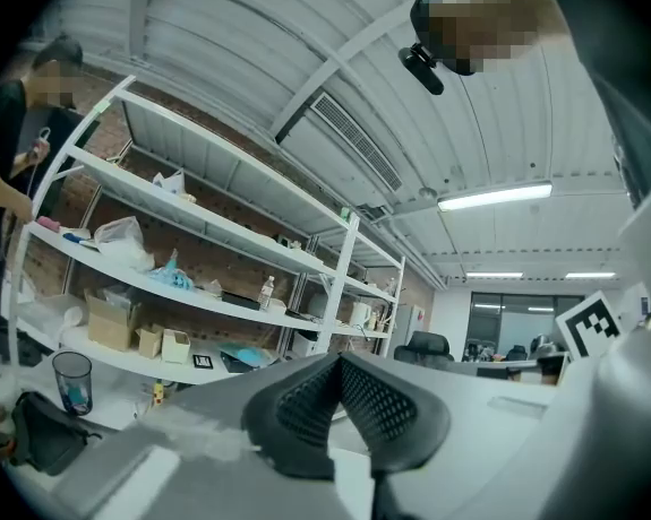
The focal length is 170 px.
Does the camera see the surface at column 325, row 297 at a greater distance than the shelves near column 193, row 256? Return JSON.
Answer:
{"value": true}
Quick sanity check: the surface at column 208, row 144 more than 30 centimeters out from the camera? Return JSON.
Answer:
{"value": true}
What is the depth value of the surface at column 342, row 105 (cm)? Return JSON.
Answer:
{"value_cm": 124.3}
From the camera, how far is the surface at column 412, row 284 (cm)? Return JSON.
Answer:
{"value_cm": 341.5}
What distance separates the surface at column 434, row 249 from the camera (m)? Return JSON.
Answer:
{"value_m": 3.089}
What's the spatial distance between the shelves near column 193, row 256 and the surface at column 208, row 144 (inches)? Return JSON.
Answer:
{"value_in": 32.8}
